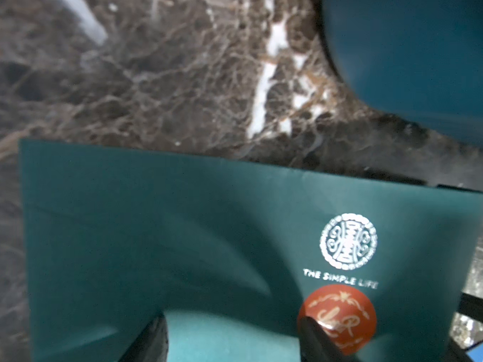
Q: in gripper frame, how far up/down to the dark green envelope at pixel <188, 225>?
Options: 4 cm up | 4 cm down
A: 4 cm up
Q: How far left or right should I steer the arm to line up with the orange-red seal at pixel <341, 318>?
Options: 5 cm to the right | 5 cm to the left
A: 5 cm to the right
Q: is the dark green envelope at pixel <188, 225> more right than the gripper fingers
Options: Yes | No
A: No
